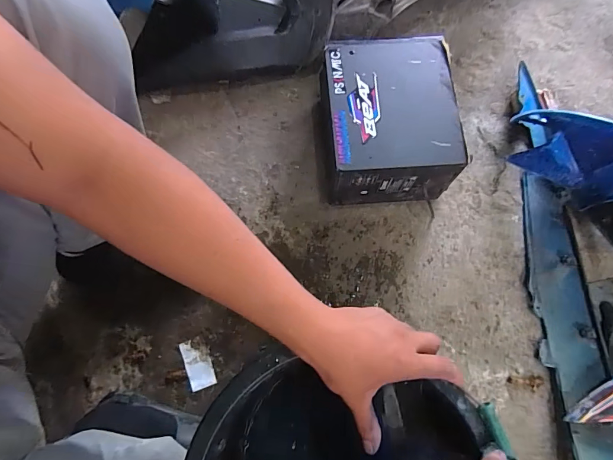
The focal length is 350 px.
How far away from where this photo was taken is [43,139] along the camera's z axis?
0.220m

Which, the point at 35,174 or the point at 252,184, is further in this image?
the point at 252,184

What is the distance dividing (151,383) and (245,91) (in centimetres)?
59.7

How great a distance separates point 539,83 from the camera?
779 millimetres

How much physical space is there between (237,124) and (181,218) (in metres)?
0.523

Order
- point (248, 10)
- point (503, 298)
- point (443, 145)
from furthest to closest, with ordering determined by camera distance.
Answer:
point (248, 10) → point (503, 298) → point (443, 145)

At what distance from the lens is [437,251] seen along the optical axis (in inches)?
26.50

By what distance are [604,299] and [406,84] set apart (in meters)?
0.540

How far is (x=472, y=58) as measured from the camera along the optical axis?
795mm

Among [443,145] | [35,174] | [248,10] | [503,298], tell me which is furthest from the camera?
[248,10]

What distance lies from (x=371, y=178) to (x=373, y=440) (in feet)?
1.278

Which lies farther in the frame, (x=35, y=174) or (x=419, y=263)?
(x=419, y=263)

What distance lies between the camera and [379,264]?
26.31 inches

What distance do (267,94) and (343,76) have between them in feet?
0.709

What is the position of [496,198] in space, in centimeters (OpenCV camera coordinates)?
(38.4, -6.4, 70.1)

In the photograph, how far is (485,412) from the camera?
1.165 ft

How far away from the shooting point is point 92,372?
2.022 feet

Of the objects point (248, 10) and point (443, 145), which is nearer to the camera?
point (443, 145)

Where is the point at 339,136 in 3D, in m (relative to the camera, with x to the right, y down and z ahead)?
(0.053, -0.149, 0.570)

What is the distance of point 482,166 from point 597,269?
29.2cm

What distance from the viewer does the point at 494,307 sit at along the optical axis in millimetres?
643

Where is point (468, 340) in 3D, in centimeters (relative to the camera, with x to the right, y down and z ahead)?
(29.7, 20.2, 62.8)

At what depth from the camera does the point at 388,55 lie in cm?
62.0
